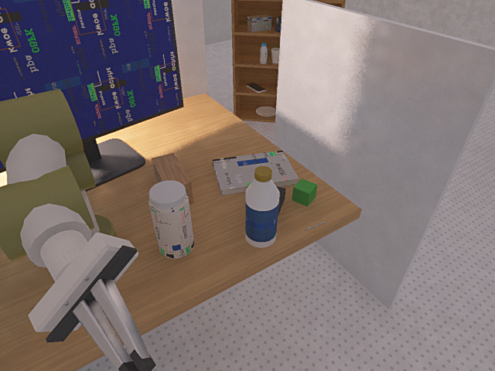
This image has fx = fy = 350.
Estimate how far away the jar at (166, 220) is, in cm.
58.0
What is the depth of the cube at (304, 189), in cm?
81.1
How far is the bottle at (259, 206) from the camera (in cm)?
61.5
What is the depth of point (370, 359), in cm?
116.8
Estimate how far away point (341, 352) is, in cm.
118.6
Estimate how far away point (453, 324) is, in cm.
127.0
